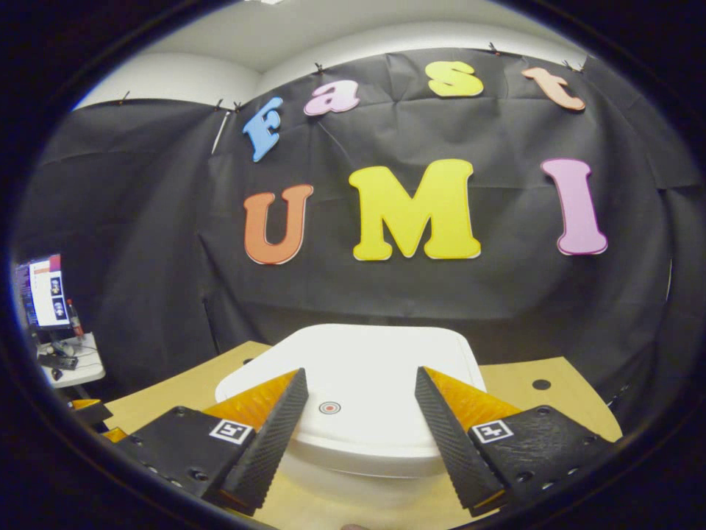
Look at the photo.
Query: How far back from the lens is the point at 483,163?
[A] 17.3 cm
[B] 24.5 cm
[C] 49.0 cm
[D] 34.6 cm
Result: C
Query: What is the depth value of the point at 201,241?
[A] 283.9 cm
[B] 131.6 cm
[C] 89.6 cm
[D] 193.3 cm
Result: C
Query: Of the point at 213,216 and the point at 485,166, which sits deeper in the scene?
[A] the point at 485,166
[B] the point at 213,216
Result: B
